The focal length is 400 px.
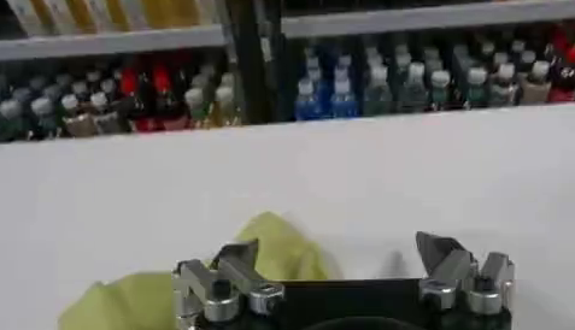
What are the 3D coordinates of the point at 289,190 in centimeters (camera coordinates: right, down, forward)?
(0.2, 1.8, 28.5)

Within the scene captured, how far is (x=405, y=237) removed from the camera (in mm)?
237

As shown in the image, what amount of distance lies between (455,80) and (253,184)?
773mm

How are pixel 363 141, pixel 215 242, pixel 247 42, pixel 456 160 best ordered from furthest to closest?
pixel 247 42
pixel 363 141
pixel 456 160
pixel 215 242

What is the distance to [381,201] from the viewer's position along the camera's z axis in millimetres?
263

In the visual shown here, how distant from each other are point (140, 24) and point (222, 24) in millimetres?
191

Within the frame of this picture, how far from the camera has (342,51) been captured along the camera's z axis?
100.1 centimetres

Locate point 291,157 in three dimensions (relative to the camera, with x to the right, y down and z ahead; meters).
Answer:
(0.003, -0.006, 0.317)

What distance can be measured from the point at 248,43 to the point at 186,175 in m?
0.48

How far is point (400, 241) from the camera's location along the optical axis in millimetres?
235

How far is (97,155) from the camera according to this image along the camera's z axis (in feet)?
1.16

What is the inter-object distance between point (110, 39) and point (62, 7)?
0.11 meters

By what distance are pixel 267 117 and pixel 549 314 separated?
26.56 inches

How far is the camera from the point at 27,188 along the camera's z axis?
1.075ft

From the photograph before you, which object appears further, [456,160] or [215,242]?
[456,160]

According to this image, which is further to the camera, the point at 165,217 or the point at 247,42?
the point at 247,42

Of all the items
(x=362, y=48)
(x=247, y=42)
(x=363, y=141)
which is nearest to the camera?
(x=363, y=141)

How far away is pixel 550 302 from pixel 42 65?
4.164ft

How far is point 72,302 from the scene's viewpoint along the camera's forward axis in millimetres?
233

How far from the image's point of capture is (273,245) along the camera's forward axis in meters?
0.24

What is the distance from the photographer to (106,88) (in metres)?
0.99

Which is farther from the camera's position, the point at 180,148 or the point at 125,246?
the point at 180,148

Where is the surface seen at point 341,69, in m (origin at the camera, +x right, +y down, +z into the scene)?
(0.129, -0.227, 0.937)
